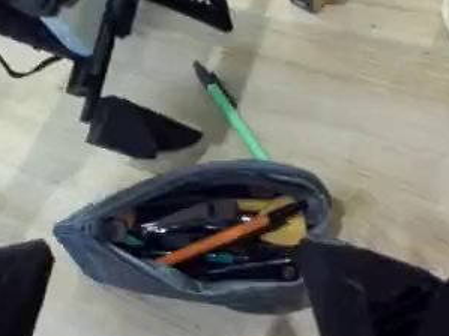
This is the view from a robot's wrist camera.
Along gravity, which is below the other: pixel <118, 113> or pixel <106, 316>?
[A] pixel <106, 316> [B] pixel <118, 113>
A
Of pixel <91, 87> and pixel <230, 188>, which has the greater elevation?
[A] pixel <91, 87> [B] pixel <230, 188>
A
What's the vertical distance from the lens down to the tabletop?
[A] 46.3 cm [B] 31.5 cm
A
